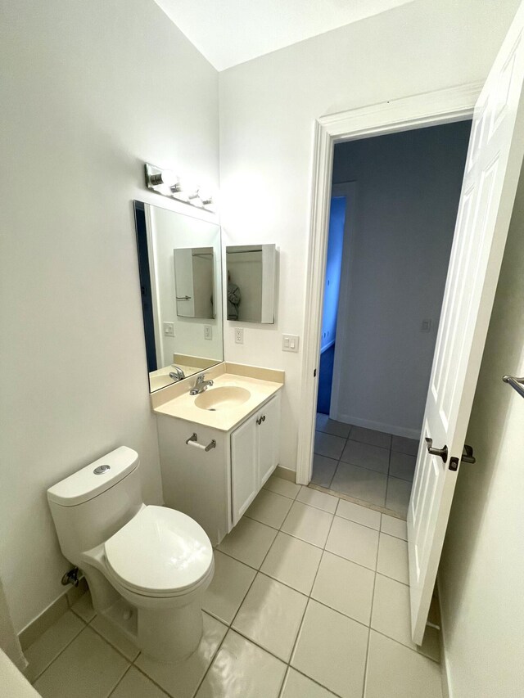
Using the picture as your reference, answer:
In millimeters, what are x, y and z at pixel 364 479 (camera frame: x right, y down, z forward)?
(761, 964, 2057)

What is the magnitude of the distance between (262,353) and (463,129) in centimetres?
218

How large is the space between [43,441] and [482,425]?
1.63m

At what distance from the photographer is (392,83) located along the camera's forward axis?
1.32 metres

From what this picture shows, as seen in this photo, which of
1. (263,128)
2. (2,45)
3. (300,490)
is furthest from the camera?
(300,490)

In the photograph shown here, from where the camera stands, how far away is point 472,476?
1.06m

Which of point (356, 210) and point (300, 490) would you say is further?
point (356, 210)

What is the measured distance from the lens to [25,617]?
109 cm

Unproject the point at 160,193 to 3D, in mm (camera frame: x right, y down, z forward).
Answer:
(-514, -784, 1400)

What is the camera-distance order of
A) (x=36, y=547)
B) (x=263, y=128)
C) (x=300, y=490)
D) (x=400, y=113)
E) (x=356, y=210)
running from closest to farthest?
1. (x=36, y=547)
2. (x=400, y=113)
3. (x=263, y=128)
4. (x=300, y=490)
5. (x=356, y=210)

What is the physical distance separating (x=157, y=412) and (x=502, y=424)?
146 centimetres

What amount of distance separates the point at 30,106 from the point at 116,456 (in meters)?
1.34

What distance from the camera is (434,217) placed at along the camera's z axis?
2201 mm

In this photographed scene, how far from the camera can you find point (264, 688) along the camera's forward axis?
3.27ft

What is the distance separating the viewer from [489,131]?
35.9 inches

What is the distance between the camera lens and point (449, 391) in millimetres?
1023

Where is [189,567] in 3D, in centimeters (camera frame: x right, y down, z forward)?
(-26, 78, 99)

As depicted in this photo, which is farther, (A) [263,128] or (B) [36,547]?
(A) [263,128]

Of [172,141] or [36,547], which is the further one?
[172,141]

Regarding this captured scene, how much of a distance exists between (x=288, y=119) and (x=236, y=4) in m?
0.48

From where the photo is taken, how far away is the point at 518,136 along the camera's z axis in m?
0.66

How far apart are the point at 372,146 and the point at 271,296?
167 centimetres

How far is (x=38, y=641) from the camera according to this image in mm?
1118
